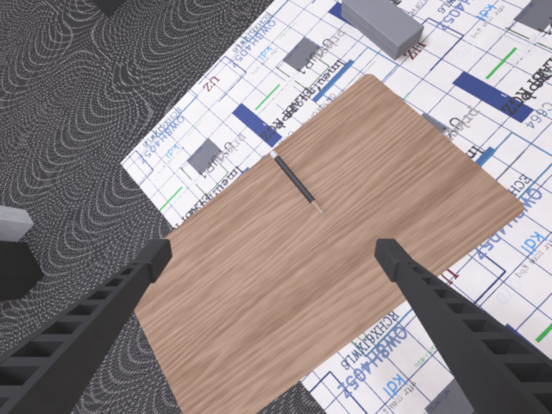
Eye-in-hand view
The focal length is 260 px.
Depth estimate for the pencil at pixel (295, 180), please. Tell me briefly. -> Depth: 32.2 centimetres.
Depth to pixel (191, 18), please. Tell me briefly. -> 130.6 centimetres from the camera.
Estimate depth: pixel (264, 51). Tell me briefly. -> It's 38.3 centimetres away.
